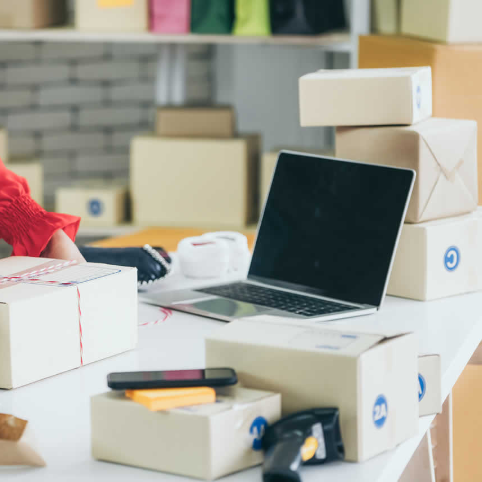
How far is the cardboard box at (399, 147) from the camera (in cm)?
297.0
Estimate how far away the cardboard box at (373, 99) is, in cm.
298.7
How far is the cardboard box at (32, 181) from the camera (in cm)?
603.8
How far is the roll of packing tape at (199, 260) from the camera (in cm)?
313.4
